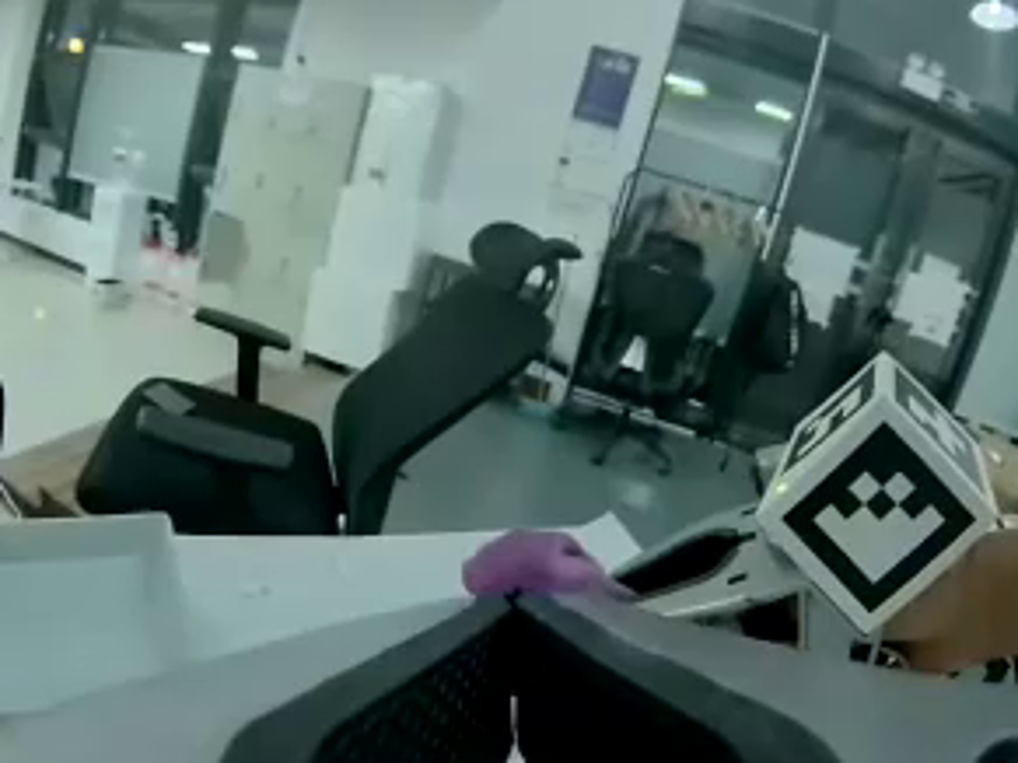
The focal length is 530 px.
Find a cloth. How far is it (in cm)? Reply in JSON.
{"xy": [540, 561], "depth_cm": 25.7}
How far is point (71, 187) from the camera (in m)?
3.981
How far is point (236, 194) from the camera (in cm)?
294.3
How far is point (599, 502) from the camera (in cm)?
224.5
